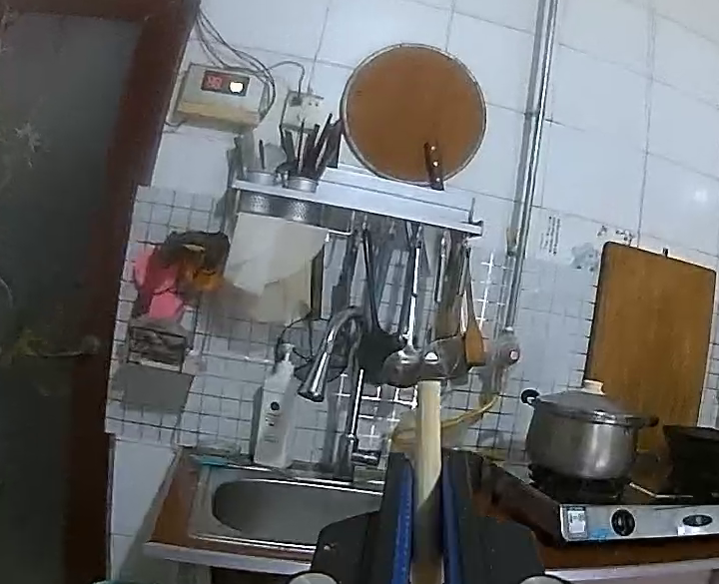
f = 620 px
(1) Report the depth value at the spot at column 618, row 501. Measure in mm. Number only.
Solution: 1102
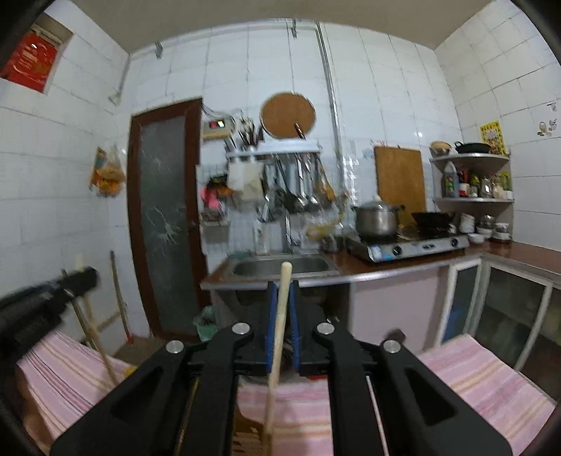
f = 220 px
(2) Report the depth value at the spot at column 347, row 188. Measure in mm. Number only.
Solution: 1335
